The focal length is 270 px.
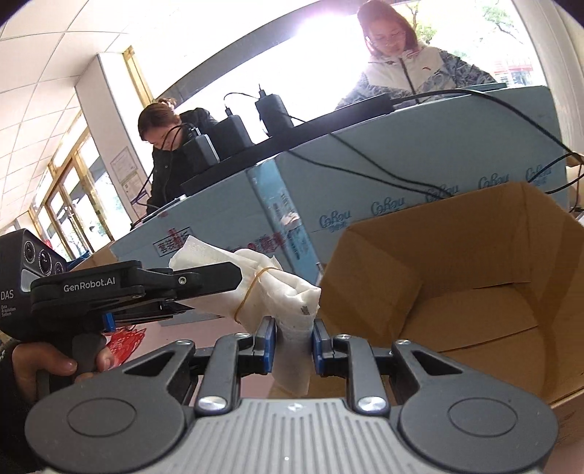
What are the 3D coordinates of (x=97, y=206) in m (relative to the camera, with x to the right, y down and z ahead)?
(-2.577, -0.680, 2.868)

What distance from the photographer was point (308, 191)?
419 mm

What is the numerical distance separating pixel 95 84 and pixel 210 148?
2374 mm

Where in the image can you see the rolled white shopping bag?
(277, 291)

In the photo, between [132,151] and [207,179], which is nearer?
[207,179]

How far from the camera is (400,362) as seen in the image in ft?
0.256

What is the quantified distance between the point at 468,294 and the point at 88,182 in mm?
3938

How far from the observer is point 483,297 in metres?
0.326

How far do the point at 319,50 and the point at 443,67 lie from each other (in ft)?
9.029

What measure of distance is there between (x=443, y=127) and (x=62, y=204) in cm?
489.0

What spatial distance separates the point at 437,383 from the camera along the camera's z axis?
59 mm

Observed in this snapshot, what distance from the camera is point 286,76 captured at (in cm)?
291.8

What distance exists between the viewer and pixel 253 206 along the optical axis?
1.502ft

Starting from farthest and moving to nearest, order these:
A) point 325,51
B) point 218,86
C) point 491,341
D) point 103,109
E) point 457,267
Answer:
1. point 218,86
2. point 325,51
3. point 103,109
4. point 457,267
5. point 491,341

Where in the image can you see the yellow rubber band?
(251, 287)

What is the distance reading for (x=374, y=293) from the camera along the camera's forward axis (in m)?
0.362

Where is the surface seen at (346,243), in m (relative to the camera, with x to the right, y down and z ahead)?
(0.076, -0.021, 0.383)

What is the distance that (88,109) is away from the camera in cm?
169.3

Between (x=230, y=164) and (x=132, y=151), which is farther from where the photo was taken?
(x=132, y=151)

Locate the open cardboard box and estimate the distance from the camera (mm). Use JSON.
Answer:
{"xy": [474, 276], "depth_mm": 346}
